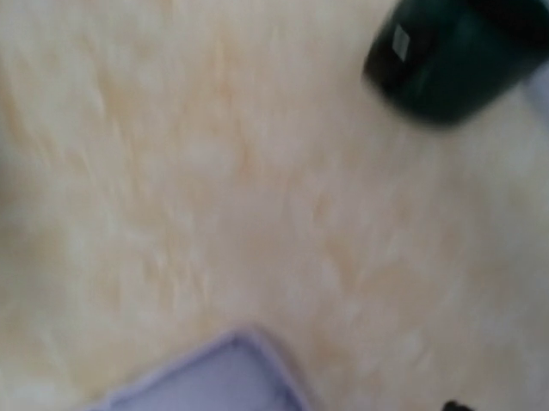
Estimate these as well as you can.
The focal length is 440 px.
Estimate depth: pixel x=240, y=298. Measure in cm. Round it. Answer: Roughly 20 cm
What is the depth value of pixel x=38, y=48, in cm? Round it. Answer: Roughly 21 cm
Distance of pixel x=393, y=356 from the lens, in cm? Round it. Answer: Roughly 21 cm
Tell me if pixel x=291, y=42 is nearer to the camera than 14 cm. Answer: No
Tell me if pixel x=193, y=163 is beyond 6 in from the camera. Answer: Yes
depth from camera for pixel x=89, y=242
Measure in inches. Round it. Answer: Roughly 7 in
